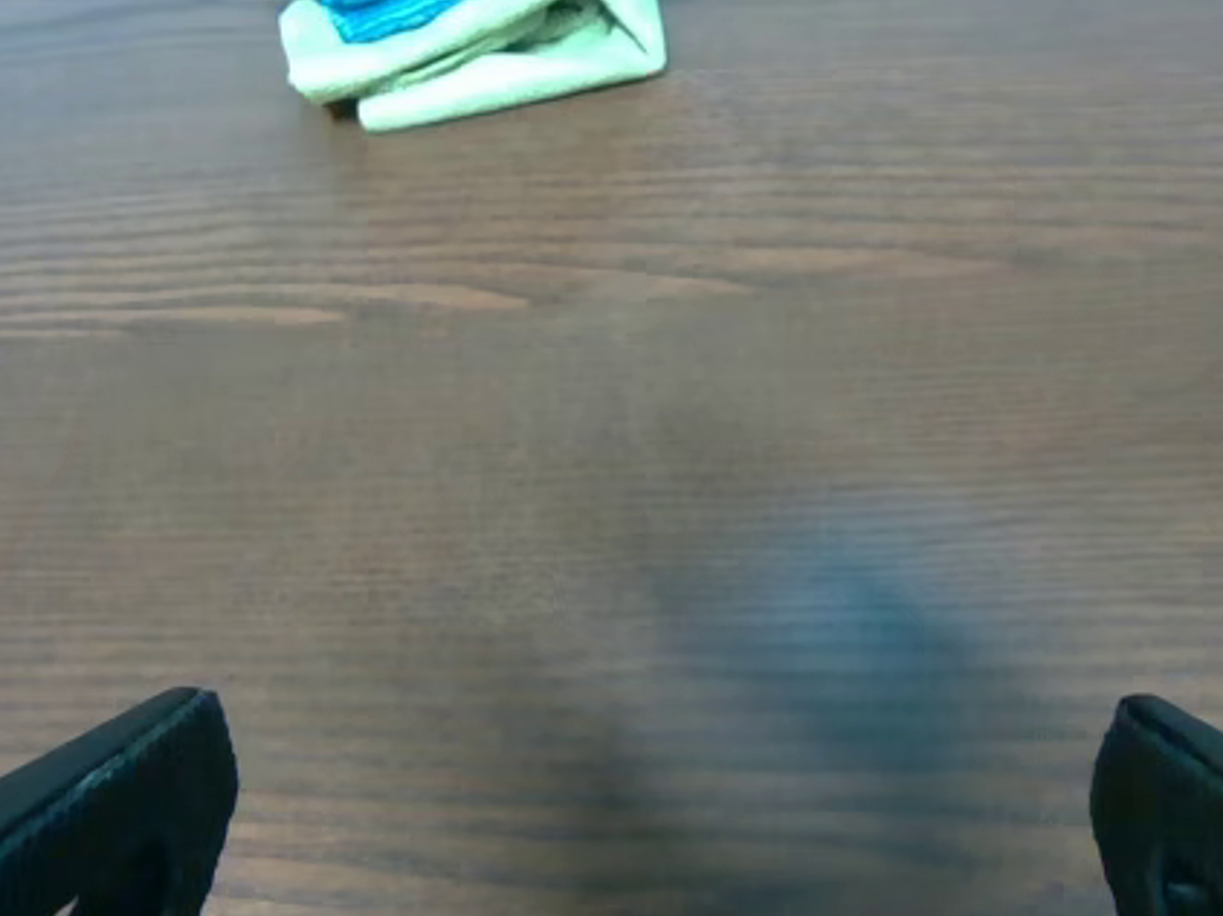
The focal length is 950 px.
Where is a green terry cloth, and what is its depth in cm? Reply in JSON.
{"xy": [546, 39], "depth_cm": 39.1}
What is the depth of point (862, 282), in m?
0.31
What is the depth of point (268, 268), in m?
0.34
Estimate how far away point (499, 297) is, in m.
0.32
